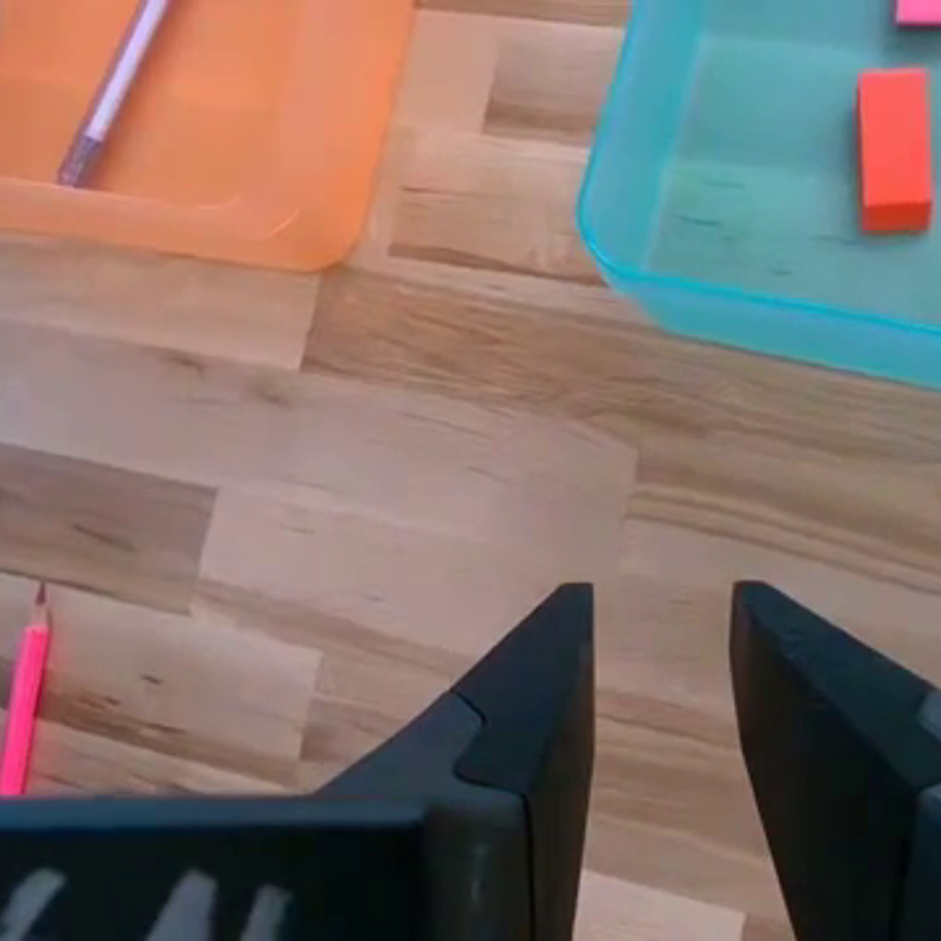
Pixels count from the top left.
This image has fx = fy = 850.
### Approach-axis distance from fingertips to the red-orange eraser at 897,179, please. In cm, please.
approximately 17.3 cm

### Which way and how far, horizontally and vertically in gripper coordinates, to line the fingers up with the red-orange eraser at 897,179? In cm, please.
right by 8.1 cm, up by 4.9 cm

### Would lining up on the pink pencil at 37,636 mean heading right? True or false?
false

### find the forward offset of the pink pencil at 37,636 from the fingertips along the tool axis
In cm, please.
approximately 15.1 cm

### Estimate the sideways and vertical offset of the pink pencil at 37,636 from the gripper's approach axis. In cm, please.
left by 20.0 cm, down by 9.7 cm

